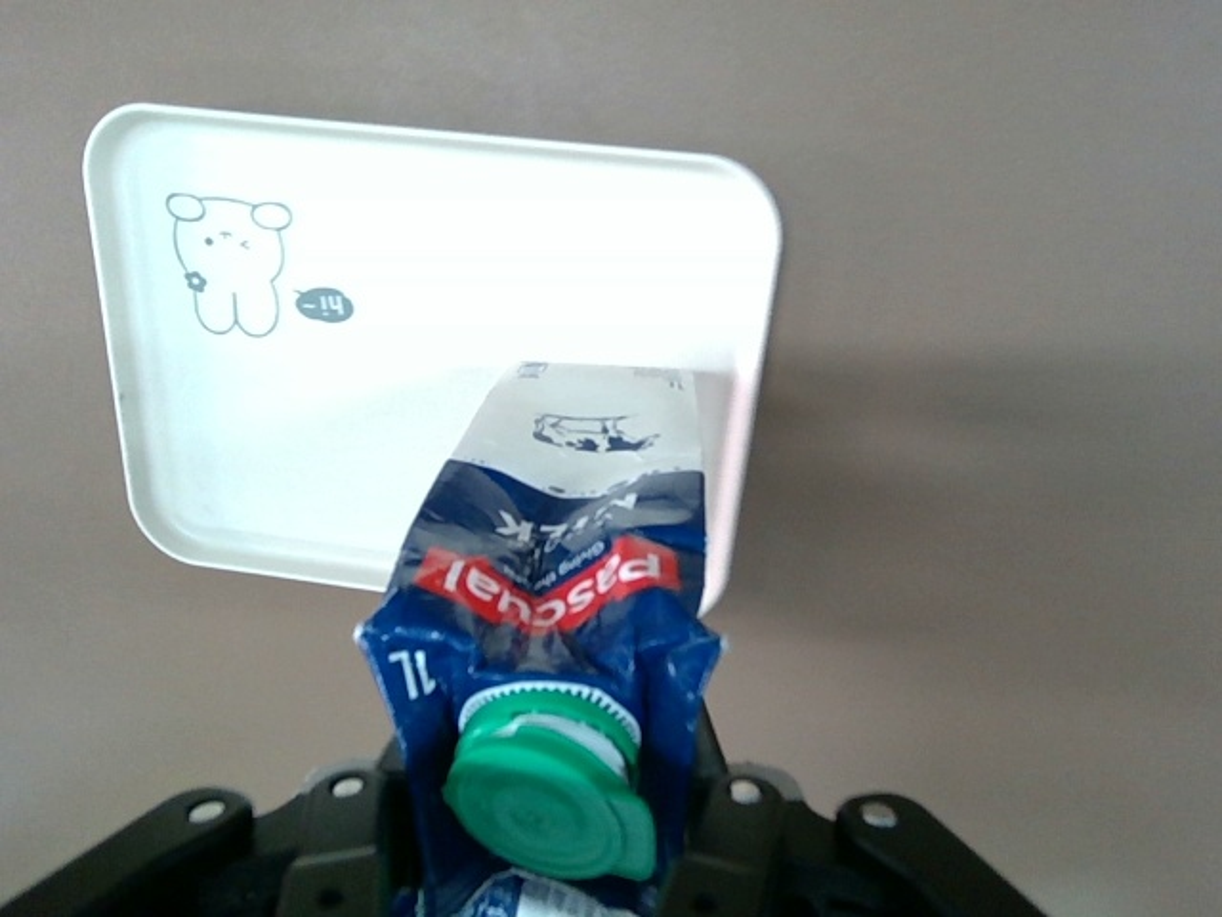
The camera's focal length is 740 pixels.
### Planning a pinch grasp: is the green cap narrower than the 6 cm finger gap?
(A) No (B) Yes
B

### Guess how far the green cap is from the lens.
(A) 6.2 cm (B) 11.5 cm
B

